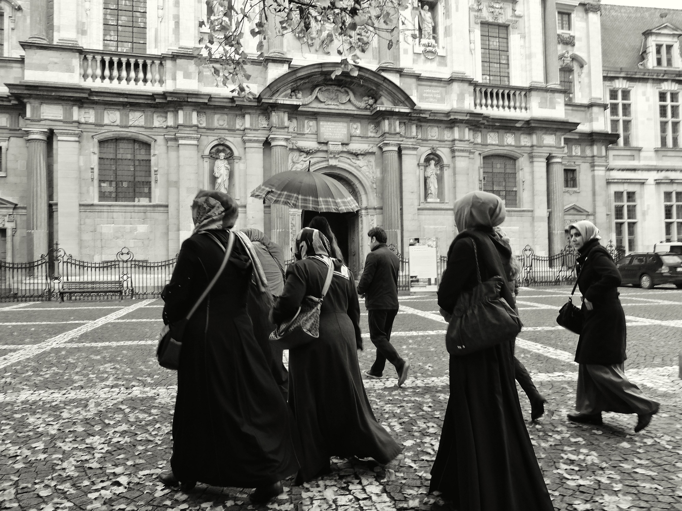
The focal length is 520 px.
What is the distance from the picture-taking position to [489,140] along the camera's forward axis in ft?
78.8

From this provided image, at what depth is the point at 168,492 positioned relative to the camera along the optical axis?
11.7ft

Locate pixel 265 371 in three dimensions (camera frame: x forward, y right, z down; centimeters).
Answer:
(353, -51, 80)

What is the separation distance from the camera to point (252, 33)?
5.94 m

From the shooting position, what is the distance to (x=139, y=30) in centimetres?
2097

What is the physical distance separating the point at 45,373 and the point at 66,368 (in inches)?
12.4

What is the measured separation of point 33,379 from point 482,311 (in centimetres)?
606

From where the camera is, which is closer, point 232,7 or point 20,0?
point 232,7

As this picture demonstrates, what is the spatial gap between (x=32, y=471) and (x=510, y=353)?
3.63 m

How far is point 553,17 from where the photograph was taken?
81.8 ft

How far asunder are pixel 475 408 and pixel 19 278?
64.6 feet

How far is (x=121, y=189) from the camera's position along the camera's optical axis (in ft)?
65.3

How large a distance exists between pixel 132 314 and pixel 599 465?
12.2m

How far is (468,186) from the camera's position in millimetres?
23141

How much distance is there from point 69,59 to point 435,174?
15187 mm

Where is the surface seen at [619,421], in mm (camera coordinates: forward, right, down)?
(4992, 2696, 1611)

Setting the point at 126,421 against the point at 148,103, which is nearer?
the point at 126,421

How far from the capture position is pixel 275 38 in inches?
779

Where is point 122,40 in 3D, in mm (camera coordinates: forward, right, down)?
(20812, -8817, -8686)

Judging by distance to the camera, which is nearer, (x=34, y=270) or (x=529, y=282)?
(x=34, y=270)

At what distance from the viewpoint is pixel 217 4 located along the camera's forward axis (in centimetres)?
641

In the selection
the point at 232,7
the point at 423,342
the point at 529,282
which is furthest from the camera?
the point at 529,282

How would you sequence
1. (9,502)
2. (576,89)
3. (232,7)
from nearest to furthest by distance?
(9,502), (232,7), (576,89)
